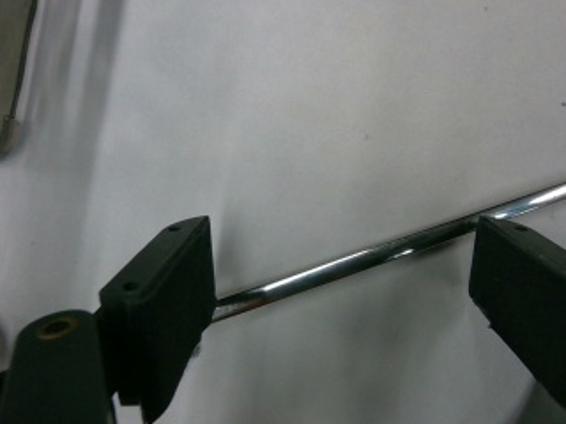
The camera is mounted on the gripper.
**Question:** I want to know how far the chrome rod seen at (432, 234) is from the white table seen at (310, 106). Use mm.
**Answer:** 50 mm

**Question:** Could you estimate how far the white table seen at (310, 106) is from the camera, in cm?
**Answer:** 10.9 cm

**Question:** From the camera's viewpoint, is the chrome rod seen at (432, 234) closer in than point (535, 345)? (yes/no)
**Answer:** no

